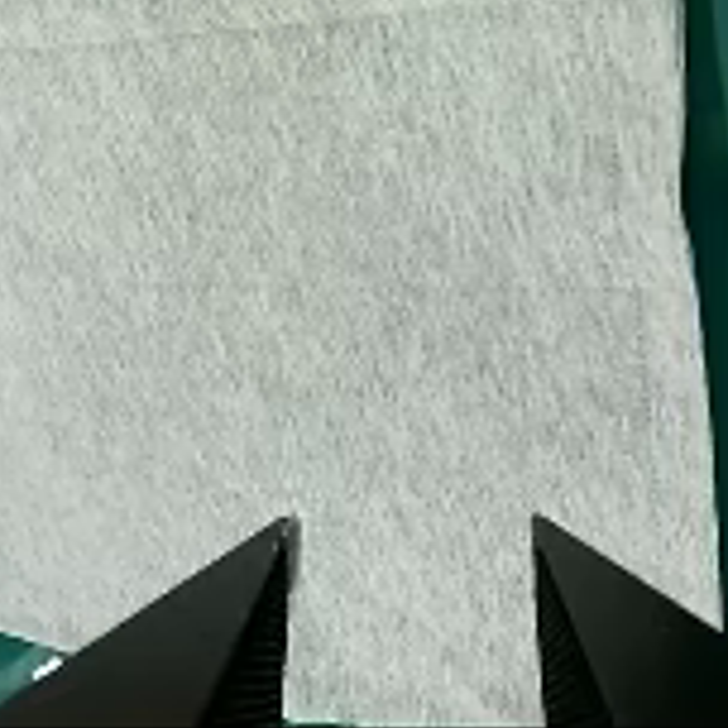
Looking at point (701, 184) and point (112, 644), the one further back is point (701, 184).
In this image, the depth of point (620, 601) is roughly 131 millimetres.
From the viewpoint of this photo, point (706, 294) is 254 millimetres away.
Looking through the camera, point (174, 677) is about 113 millimetres away.
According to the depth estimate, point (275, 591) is 148 millimetres from the camera.
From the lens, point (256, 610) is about 139 millimetres away.
